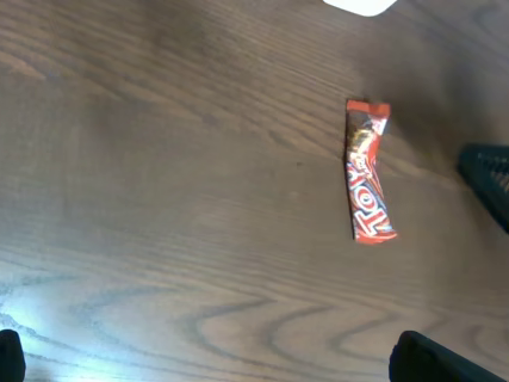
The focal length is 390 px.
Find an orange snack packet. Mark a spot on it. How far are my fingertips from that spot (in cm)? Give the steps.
Where the fingertips would meet: pixel (200, 353), depth ≈ 9.5 cm
Orange snack packet: pixel (366, 115), depth ≈ 48.9 cm
Ahead = object depth - fingertip depth = 48.9 - 9.5 = 39.4 cm
Right of the fingertips ≈ 20.6 cm
Down from the fingertips ≈ -16.1 cm
Straight-line distance = sqrt(ahead^2 + right^2 + down^2) = sqrt(39.4^2 + 20.6^2 + (-16.1)^2) = 47.3 cm
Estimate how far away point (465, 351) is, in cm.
55.5
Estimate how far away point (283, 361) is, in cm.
46.0
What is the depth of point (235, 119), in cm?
43.7
